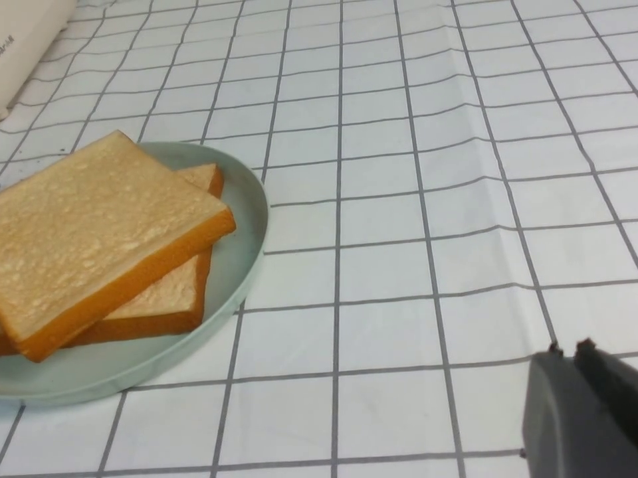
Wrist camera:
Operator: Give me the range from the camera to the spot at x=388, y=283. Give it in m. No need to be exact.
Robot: About 0.29m.
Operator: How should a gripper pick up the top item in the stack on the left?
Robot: Grip it gently by its edges so that it isn't squashed and the piece below isn't disturbed.
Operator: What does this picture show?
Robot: Slices of bread, or something that looks like them, are stacked on a pale green plate on a white surface with a dark grid, with a dark object at the lower right edge.
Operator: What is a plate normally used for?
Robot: It is used for holding and serving food.
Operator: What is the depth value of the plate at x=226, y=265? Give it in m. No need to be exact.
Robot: Roughly 0.32m from the viewpoint.
